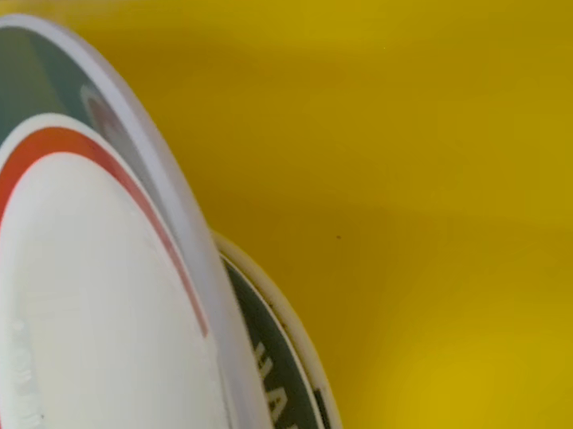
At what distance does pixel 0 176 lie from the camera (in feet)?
0.483

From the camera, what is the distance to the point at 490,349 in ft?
0.538

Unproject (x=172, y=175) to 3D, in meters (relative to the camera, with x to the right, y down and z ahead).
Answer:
(-0.017, -0.005, 0.080)

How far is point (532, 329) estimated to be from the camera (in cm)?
16.2

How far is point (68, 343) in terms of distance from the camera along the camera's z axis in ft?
0.515

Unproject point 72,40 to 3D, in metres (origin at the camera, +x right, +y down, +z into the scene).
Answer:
(-0.039, -0.029, 0.102)

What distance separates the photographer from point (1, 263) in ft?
0.532

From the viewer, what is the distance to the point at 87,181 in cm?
12.9

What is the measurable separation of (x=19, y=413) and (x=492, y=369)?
154 mm

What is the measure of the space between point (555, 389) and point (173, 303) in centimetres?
11.5

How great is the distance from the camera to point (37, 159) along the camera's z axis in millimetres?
137

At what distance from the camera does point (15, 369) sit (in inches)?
6.73

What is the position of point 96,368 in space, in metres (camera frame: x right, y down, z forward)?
(-0.055, 0.042, 0.152)

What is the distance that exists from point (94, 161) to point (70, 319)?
5.5 cm

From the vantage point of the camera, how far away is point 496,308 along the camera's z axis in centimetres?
16.6
